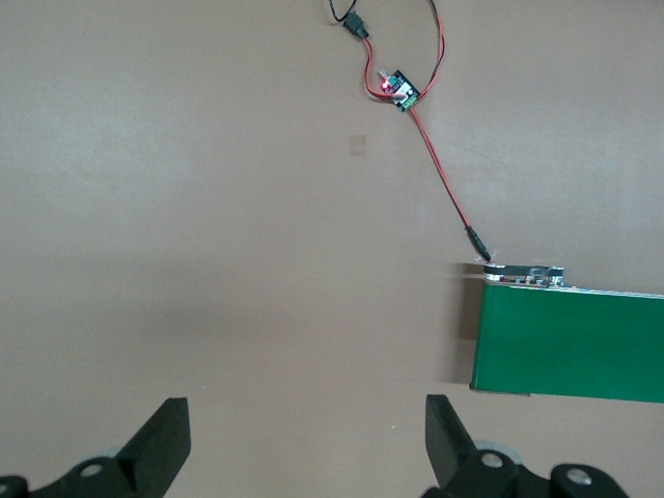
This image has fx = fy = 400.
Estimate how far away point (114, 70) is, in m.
0.567
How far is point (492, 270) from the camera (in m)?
0.537
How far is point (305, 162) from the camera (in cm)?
58.3
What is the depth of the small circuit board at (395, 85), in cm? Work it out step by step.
Physical size ≈ 6.6 cm
Endpoints: (381, 69), (412, 104)
Size in pixels = √((412 - 381)² + (104 - 69)²) = 47 px
Depth = focal length · physical size / size in pixels = 400 · 6.6 / 47 = 56.2 cm
